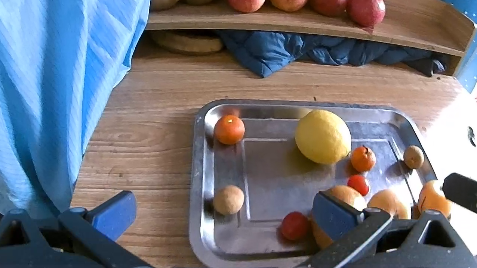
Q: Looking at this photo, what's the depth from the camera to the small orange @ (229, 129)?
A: 0.296 m
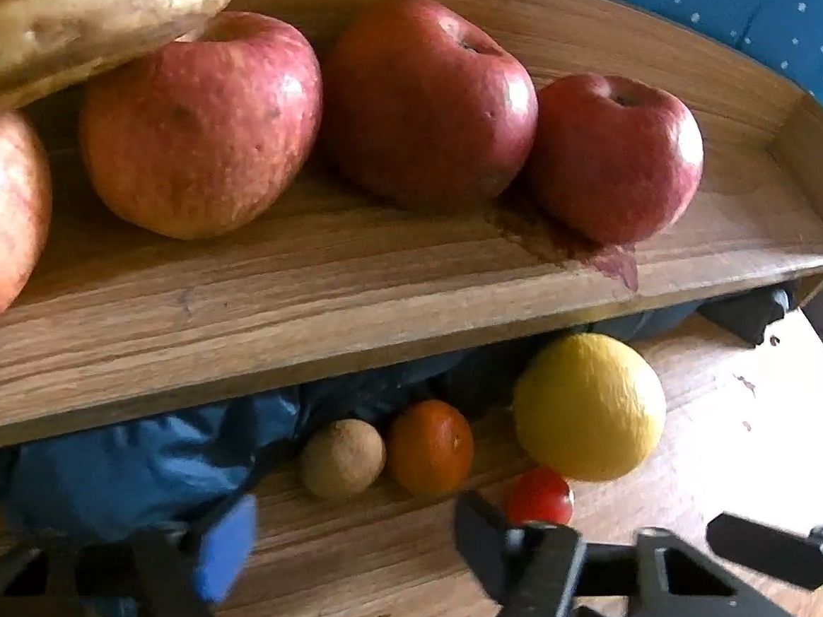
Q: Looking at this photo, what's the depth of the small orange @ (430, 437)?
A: 0.170 m
